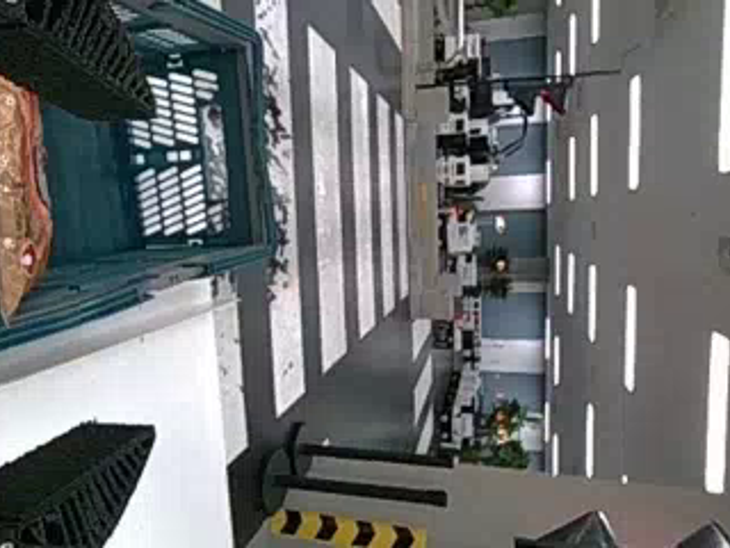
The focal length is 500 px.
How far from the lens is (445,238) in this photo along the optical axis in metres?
9.273

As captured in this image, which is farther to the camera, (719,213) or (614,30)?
(614,30)

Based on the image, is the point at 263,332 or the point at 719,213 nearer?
the point at 263,332

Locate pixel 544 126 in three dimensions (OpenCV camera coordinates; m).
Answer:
(4.614, -3.815, 12.934)

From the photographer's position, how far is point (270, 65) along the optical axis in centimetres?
254.0

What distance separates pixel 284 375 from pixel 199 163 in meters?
2.353

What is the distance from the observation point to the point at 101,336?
0.464 meters

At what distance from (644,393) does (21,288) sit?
6.347m

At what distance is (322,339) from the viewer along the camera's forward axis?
331.9 cm

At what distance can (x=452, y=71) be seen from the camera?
7.728 metres

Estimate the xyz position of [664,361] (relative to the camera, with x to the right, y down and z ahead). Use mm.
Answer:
(2903, 853, 4893)

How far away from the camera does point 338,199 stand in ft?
11.939

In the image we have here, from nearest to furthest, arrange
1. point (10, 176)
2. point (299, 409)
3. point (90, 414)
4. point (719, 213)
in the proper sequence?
point (10, 176), point (90, 414), point (299, 409), point (719, 213)

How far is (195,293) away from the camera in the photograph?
612mm

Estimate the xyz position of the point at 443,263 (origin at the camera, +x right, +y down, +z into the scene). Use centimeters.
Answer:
(151.1, -20.1, 967.4)

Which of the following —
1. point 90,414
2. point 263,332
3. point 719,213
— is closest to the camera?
point 90,414

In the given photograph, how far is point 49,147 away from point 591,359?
8.980 metres

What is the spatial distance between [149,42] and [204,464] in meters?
0.500

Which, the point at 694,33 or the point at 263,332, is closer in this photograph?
the point at 263,332

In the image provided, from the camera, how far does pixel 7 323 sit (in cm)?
20.6

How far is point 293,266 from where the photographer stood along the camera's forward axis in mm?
2828

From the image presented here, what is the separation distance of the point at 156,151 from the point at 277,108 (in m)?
2.288

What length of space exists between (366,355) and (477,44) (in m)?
6.766
